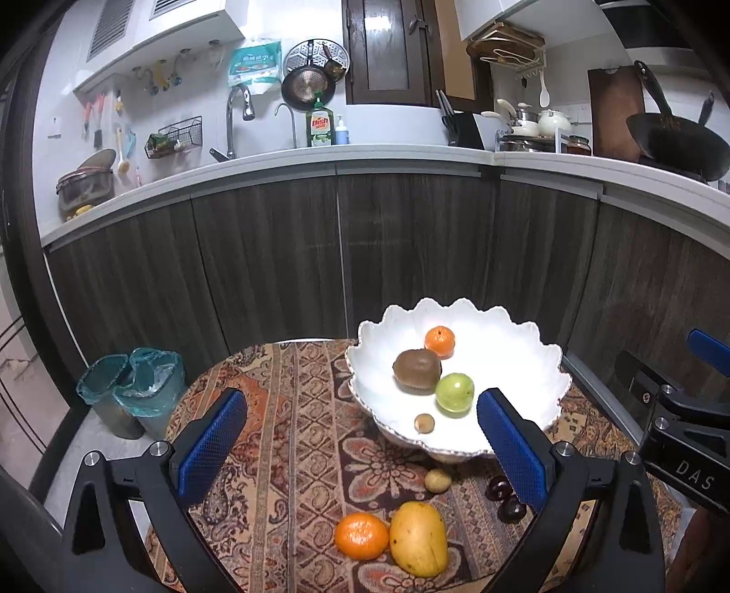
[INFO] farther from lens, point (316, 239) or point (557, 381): point (316, 239)
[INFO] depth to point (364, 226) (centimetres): 71.1
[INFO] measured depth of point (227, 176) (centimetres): 59.9
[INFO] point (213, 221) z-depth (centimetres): 65.1
